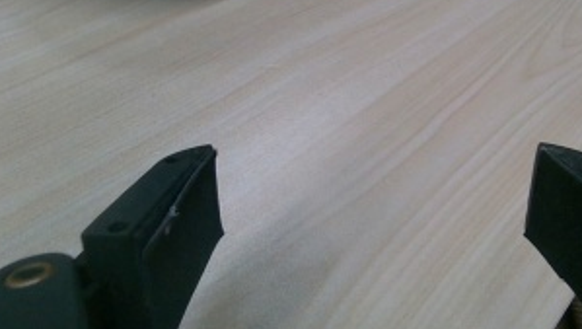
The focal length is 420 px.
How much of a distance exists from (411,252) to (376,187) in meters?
0.027

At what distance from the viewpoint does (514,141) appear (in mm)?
182

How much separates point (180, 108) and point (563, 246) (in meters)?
0.136

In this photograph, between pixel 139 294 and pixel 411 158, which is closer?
pixel 139 294

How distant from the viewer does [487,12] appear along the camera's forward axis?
0.713 ft

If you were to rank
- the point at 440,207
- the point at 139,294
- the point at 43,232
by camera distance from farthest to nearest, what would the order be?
the point at 440,207, the point at 43,232, the point at 139,294

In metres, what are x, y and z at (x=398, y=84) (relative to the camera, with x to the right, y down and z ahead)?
(0.049, -0.036, 0.187)

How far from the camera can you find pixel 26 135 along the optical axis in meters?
0.154

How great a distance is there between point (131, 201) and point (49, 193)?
87 mm

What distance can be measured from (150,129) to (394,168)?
9.5 centimetres

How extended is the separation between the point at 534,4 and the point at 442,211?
15.2cm

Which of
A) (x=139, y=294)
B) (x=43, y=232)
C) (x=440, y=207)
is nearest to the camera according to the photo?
(x=139, y=294)

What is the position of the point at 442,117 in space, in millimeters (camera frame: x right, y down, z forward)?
(68, -21, 182)

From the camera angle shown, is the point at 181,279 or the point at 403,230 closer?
the point at 181,279

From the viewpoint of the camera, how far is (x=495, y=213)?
0.165 meters

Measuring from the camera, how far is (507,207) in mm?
167

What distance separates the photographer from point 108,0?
18.3cm

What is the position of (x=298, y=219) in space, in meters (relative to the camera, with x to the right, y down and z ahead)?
(0.003, 0.019, 0.154)

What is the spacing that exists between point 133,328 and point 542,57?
0.225m

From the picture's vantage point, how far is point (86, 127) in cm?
15.8

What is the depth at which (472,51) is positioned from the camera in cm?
20.3

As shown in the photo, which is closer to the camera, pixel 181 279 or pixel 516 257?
pixel 181 279

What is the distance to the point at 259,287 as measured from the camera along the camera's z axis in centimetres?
14.3
